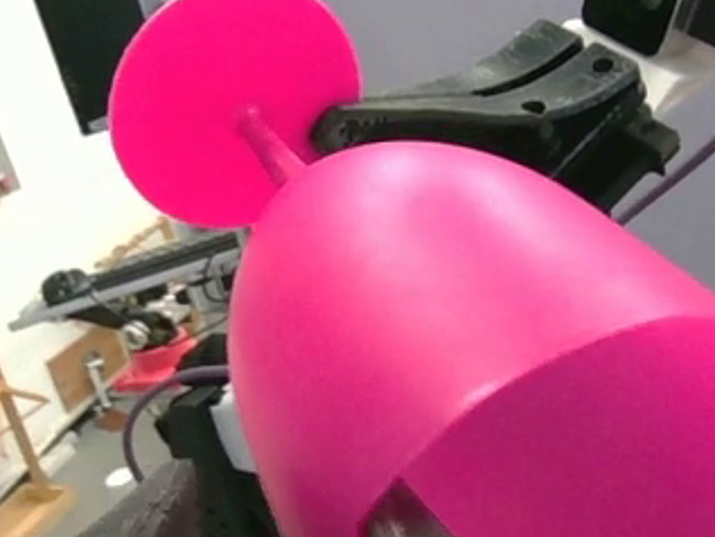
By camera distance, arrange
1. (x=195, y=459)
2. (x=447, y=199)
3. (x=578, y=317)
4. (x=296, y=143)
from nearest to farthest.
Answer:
(x=578, y=317)
(x=447, y=199)
(x=296, y=143)
(x=195, y=459)

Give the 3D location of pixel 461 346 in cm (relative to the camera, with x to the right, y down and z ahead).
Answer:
(1.4, 1.1, 12.2)

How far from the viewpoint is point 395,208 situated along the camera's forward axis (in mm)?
152

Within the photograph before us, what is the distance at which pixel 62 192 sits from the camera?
3380 mm

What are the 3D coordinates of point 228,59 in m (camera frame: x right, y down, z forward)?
(-0.035, -0.055, 0.243)

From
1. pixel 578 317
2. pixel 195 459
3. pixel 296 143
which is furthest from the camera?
pixel 195 459

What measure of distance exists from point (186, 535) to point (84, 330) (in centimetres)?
342.5

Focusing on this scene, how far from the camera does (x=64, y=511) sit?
2.771 m

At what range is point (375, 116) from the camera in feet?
0.871

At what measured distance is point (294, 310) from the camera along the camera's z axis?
0.148 metres

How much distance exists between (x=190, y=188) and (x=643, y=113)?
16.2 cm

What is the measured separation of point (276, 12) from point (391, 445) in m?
0.156

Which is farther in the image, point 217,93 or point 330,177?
point 217,93

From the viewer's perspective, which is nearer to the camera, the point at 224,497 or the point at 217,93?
the point at 217,93

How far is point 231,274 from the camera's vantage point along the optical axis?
1035mm

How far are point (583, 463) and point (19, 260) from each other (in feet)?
10.544

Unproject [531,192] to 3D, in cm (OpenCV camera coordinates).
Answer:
(2.9, -1.3, 15.5)

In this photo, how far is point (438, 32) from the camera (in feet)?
2.313

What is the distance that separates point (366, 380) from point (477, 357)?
0.017 metres

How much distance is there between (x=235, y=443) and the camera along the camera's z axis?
0.529 m

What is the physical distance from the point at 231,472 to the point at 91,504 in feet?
8.086

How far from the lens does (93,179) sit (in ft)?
11.639

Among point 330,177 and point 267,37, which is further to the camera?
point 267,37
